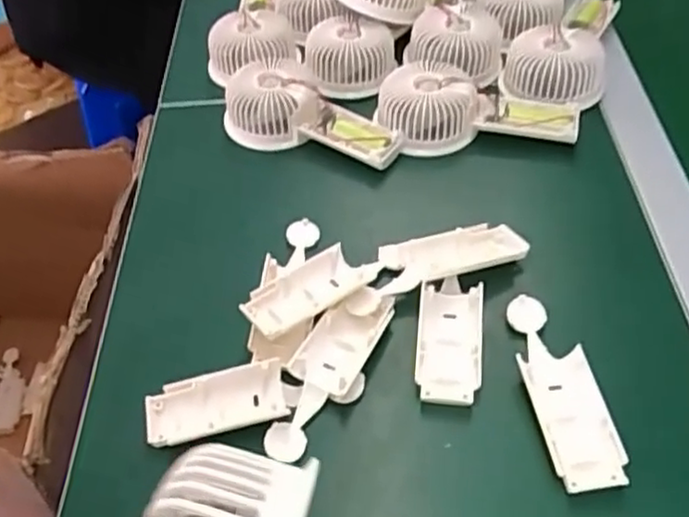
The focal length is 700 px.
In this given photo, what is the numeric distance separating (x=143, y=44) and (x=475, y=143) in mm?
722

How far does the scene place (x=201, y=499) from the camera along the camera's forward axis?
0.631 feet

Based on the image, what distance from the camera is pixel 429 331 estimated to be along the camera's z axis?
455mm

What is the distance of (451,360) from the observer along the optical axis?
44.6 cm

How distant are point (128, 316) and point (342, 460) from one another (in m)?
0.310

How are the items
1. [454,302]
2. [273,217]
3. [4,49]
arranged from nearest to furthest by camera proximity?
[454,302] < [273,217] < [4,49]

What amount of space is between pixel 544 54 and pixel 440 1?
11.7cm

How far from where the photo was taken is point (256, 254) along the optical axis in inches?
22.47

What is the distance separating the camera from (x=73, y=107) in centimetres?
133.7

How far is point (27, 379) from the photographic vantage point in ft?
3.435

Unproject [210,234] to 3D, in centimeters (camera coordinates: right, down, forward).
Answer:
(-11.1, -1.9, 57.7)

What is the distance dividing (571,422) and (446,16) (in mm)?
393

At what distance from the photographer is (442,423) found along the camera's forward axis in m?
0.432

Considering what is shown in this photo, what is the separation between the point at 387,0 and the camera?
0.658 m

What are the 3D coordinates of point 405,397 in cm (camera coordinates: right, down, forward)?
(3.9, 8.9, 44.6)

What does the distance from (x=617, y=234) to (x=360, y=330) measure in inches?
8.41

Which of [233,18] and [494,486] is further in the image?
[233,18]

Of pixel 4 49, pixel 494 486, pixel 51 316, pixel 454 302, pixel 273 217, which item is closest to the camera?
pixel 494 486

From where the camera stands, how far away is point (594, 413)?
41.2 cm

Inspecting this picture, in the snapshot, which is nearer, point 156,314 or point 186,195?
point 186,195

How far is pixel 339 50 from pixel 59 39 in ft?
2.453

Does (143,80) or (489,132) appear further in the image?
(143,80)

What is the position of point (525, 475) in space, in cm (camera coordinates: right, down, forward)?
(10.3, 12.3, 39.8)
